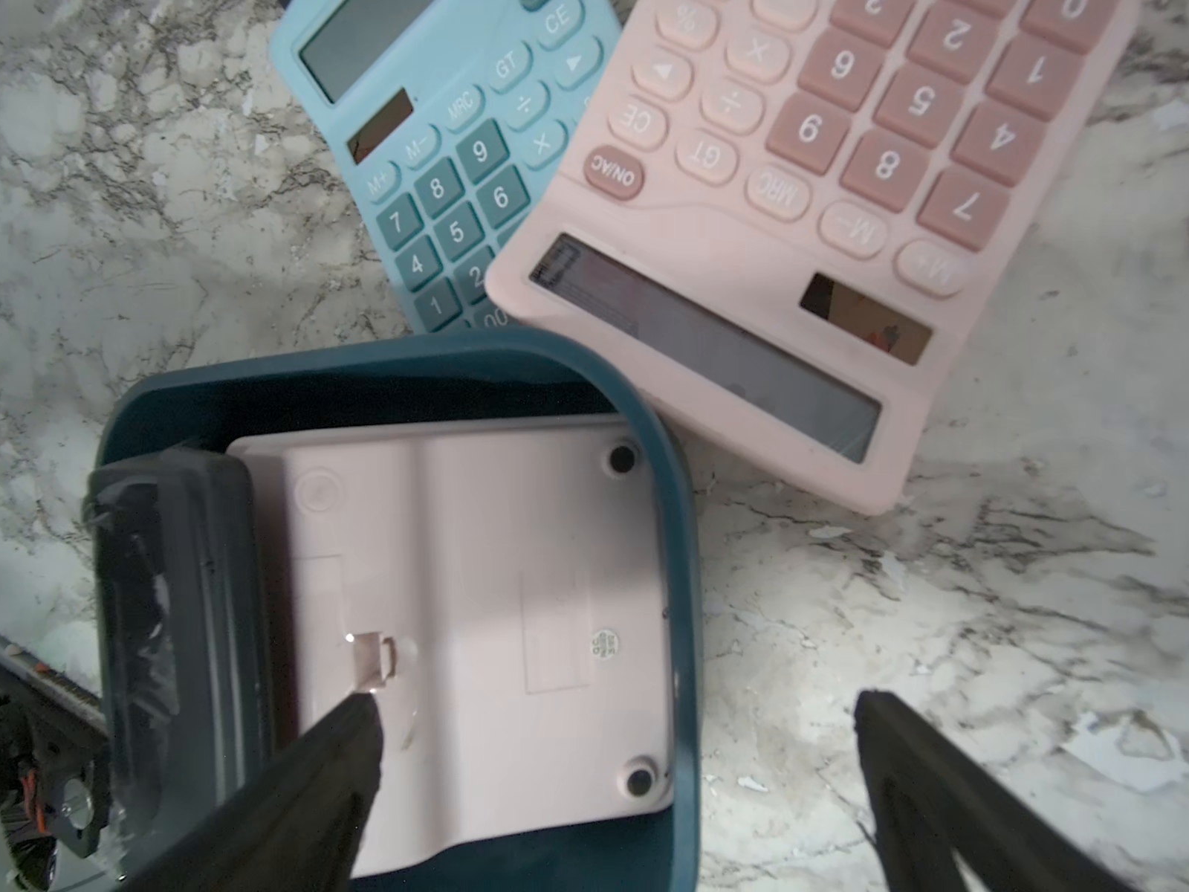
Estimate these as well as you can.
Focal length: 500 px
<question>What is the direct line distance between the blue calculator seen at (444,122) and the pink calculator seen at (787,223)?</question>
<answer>12.4 cm</answer>
